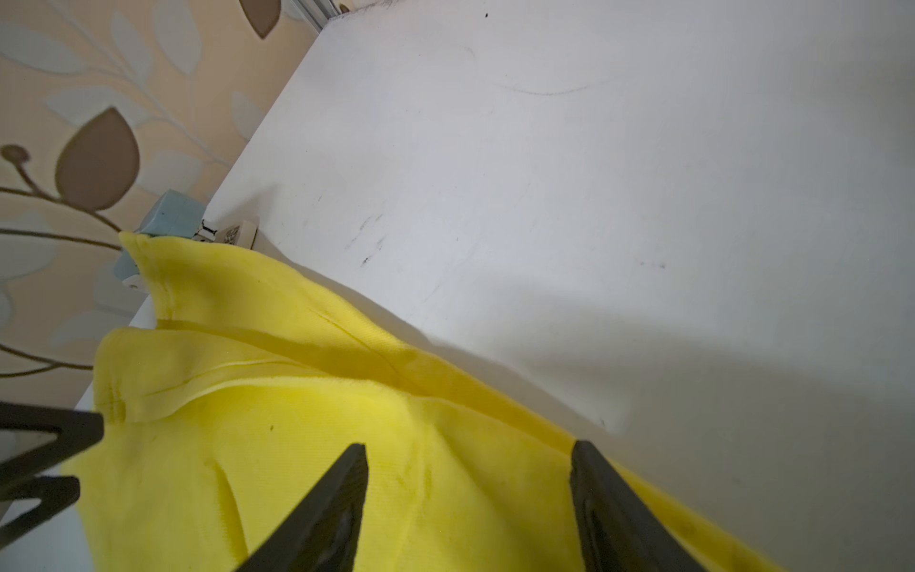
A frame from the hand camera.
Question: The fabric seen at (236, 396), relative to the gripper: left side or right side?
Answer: left

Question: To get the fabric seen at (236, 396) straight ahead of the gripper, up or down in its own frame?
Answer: down

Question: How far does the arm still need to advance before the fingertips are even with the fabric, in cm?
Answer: 8.6 cm

